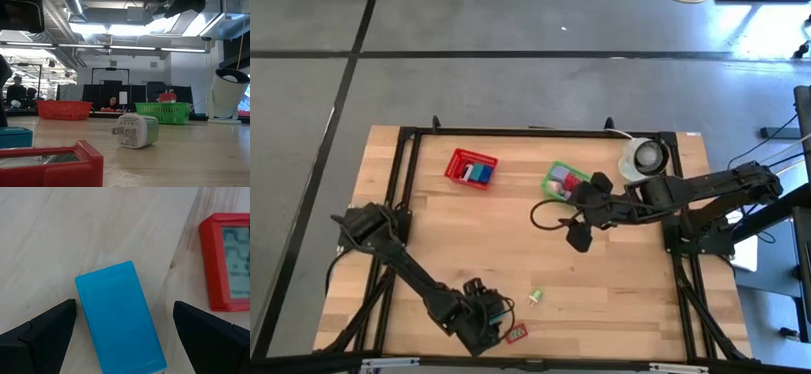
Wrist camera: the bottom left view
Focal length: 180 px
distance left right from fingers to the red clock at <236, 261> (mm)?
Close to 71 mm right.
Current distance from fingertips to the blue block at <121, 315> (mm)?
16 mm in a straight line.
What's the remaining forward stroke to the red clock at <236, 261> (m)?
About 0.011 m, forward only.
